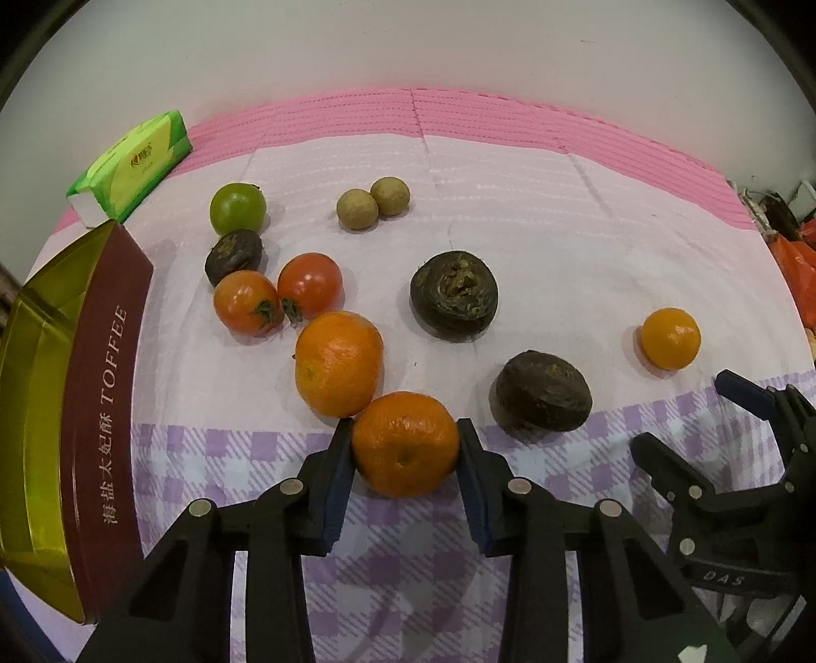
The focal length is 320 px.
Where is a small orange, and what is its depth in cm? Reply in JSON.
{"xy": [406, 436], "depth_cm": 9.6}
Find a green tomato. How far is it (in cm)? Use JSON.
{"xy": [239, 205], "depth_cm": 15.2}
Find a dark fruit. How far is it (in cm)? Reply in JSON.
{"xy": [539, 387], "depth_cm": 11.0}
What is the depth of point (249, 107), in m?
0.28
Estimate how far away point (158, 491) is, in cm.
10.6
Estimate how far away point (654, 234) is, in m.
0.19
